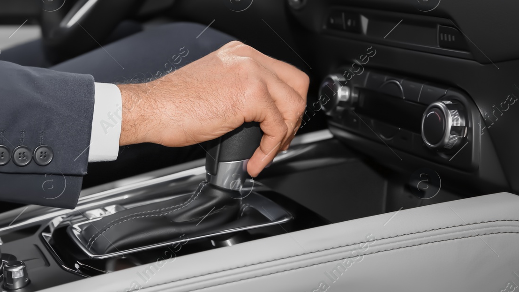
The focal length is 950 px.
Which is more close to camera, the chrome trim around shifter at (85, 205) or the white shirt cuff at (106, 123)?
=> The white shirt cuff.
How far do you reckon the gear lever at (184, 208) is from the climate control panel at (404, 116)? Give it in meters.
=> About 0.25 meters.
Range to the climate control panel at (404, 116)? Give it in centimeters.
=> About 97 centimeters.
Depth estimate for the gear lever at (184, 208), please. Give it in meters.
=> About 0.92 meters.
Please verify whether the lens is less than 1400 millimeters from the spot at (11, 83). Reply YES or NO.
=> YES.
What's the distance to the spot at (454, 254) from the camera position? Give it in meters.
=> About 0.84 meters.
